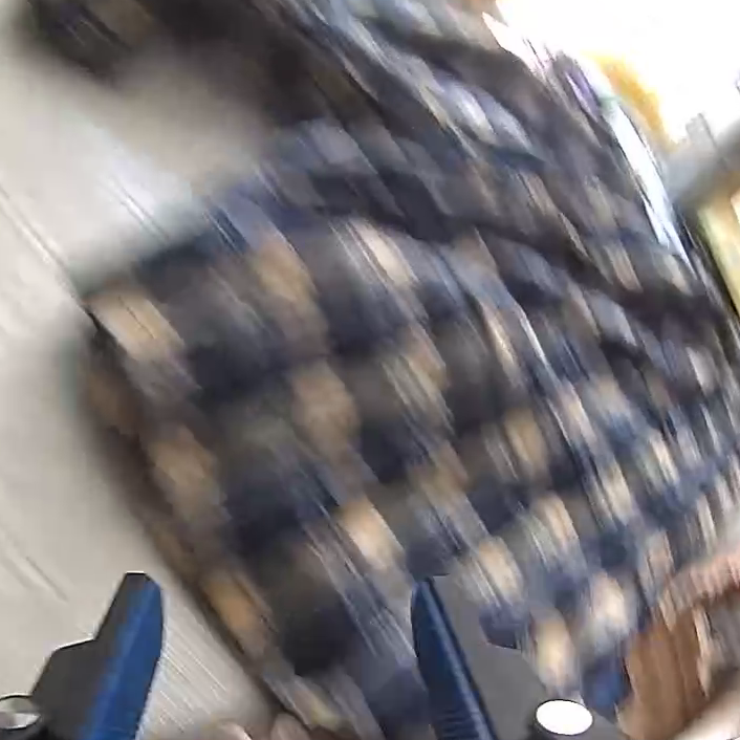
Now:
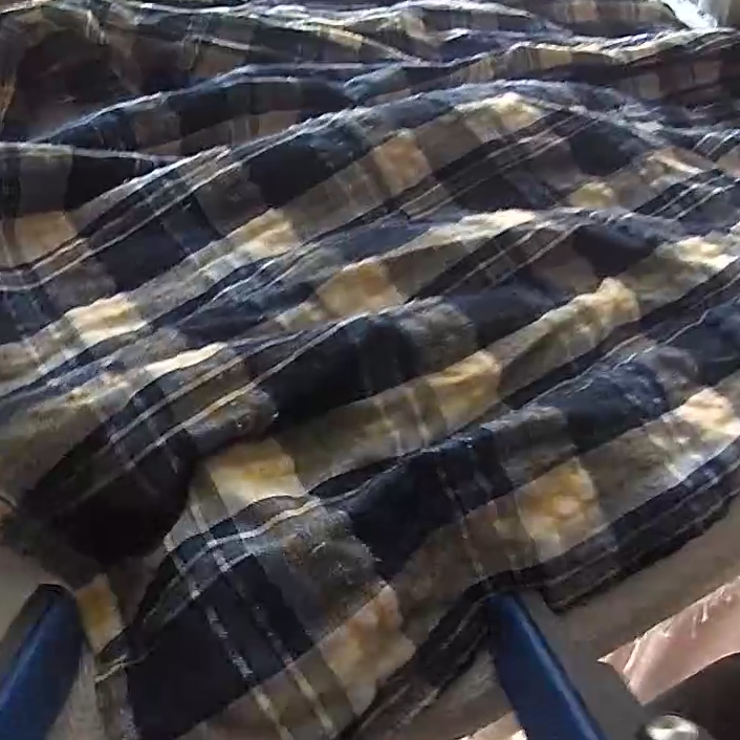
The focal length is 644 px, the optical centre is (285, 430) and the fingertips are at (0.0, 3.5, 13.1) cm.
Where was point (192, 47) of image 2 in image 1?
[323, 56]
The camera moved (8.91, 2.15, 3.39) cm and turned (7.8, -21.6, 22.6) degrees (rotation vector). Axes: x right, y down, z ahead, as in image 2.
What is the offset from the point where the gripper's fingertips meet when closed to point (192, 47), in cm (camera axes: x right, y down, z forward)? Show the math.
Same point in image 1: (323, 56)
Lens distortion: large, but it has little effect on this depth
With the camera's turn undone = (323, 56) rotated by (-7.8, 21.6, -22.6) degrees = (431, 115)
Parallax in x = 431 − 192 = 239 px
Pixels from centre = 431 − 285 = 146 px
Depth = (focal length × move right − pixels from centre × move ahead) / parallax = (644 × 8.91 − 146 × 3.39) / 239 = (5738.04 − 494.94) / 239 = 5243.1 / 239 = 21.9 cm
Right of the camera ≈ -3.7 cm
Down from the camera ≈ -15.1 cm
From the fingertips = (right, down, depth) − fingertips = (-3.7, -15.1, 21.9) − (0.0, 3.5, 13.1) = (-3.7, -18.6, 8.8) cm
If I closed now, would that point be between the fingertips? no
